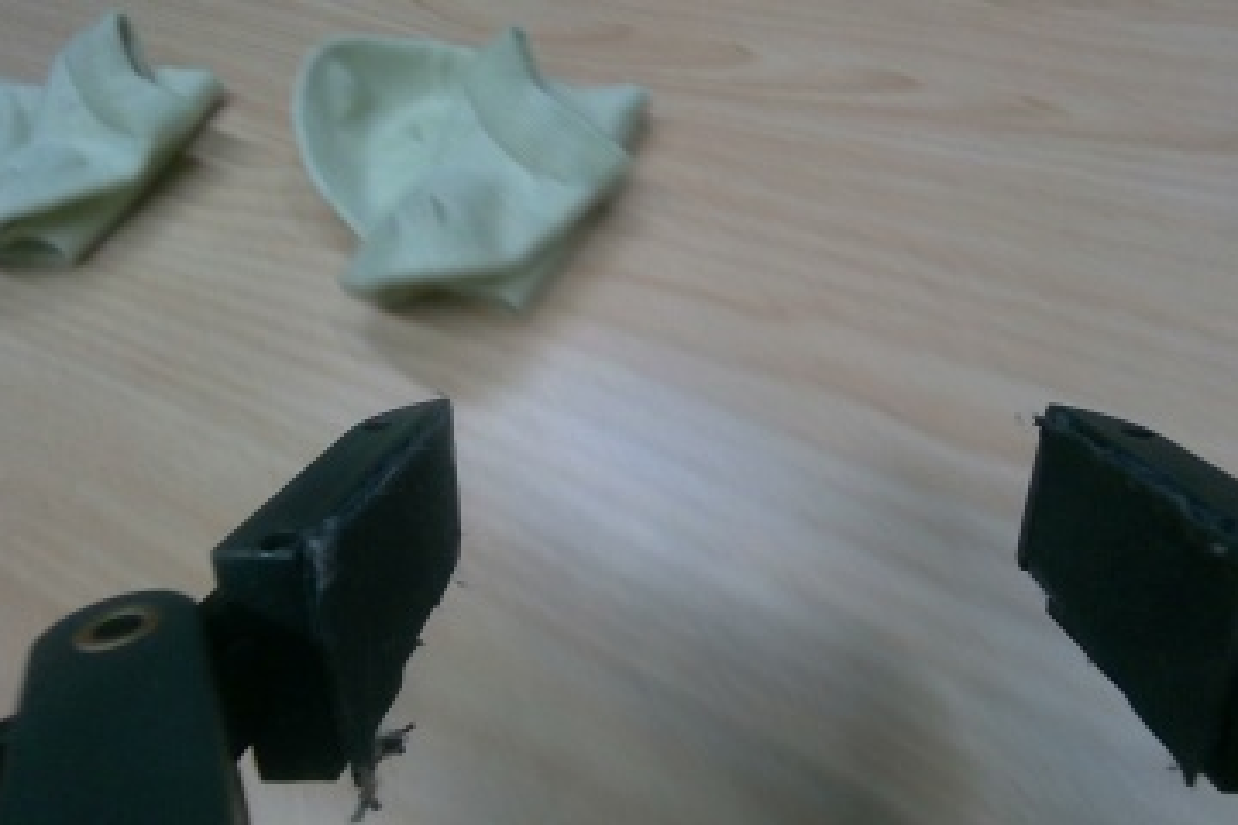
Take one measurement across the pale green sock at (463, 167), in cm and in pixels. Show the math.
Physical size ≈ 8.5 cm
Edges: (304, 159), (623, 175)
Size in the image = √((623 − 304)² + (175 − 159)²) = 319 px
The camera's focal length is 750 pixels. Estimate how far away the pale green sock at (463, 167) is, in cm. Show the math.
Depth = focal length × physical size / size in the image = 750 × 8.5 / 319 = 20.0 cm
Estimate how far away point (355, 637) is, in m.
0.070
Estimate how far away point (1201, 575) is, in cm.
6.8
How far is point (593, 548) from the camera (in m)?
0.138
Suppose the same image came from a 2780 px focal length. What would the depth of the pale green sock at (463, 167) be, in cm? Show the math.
Depth = focal length × physical size / size in the image = 2780 × 8.5 / 319 = 74.1 cm
